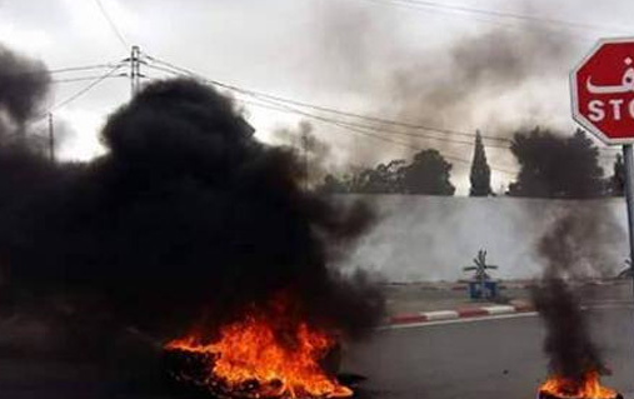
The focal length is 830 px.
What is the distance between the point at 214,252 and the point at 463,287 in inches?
651

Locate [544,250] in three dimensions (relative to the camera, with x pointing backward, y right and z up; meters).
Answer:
(-7.52, 2.07, -0.47)

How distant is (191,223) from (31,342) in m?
5.01

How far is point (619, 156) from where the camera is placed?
23.9ft

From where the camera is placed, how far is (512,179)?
813 centimetres

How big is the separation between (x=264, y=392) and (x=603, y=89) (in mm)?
4499

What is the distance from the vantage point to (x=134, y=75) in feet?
60.2

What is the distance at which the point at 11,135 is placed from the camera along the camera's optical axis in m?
9.91

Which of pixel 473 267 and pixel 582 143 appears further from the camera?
pixel 473 267

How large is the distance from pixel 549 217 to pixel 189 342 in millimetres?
3992

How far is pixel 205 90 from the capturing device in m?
10.1

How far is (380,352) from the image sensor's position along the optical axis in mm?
12047

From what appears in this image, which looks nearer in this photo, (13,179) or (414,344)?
(13,179)

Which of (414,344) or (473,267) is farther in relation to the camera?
(473,267)

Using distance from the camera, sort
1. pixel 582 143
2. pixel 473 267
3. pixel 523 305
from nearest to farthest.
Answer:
1. pixel 582 143
2. pixel 523 305
3. pixel 473 267

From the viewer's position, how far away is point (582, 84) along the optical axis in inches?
223

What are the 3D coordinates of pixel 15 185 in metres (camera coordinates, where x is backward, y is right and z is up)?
(-9.37, -3.33, 0.15)

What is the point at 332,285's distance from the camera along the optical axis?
8940 mm

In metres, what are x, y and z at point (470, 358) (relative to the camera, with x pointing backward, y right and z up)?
(-11.56, 2.14, -2.21)

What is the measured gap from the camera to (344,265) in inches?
371

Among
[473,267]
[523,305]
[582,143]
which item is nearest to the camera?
[582,143]

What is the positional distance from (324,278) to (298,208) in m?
0.80

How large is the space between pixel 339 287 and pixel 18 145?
4.09 metres
